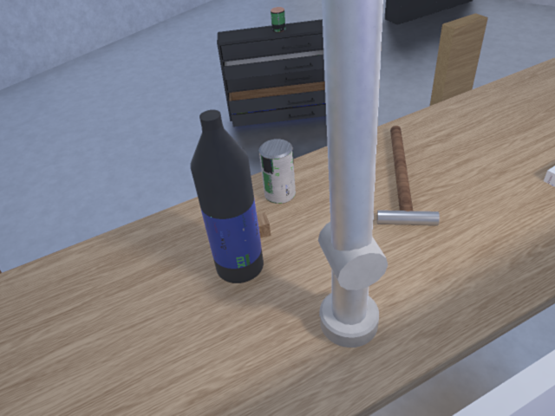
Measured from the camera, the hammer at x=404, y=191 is 91.0 centimeters away.
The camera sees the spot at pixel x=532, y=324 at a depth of 155.2 centimeters.
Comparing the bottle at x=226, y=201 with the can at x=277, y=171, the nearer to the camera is the bottle.
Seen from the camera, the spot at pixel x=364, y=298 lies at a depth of 65.0 centimeters.
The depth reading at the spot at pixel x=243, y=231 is 72.5 centimeters.
